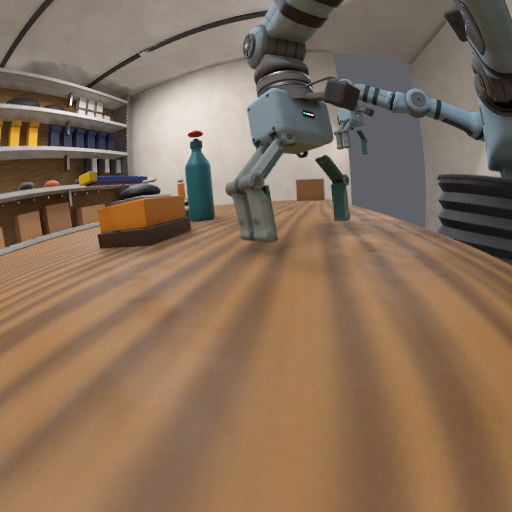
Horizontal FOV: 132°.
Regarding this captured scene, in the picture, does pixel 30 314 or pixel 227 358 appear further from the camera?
pixel 30 314

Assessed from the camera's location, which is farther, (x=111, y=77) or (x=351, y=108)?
(x=111, y=77)

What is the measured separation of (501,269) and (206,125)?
11.380ft

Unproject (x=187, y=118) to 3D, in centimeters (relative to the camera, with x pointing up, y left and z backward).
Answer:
(210.9, 105.1, -284.3)

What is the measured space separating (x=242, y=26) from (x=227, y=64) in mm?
891

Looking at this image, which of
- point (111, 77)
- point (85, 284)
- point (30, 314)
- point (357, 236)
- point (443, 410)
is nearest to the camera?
point (443, 410)

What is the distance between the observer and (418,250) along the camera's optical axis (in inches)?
6.40

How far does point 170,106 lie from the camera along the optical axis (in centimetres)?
282.9

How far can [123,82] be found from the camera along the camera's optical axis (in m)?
2.33

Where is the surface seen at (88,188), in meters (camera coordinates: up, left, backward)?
(0.956, 2.373, -2.418)

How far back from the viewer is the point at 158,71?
2.34 metres

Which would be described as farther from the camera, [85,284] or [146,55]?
[146,55]

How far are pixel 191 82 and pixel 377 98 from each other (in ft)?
11.20

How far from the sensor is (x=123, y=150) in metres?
2.91

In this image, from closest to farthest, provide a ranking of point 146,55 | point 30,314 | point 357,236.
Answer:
1. point 30,314
2. point 357,236
3. point 146,55

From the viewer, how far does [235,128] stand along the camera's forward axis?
2.76 meters

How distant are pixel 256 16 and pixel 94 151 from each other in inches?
105.35

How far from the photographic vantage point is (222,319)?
0.09 metres

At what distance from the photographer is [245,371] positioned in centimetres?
6.1

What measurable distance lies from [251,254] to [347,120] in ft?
2.05

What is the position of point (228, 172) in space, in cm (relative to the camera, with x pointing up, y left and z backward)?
(117.8, 38.8, -296.7)

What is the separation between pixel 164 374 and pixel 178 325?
1.20 inches

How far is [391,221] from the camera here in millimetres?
337
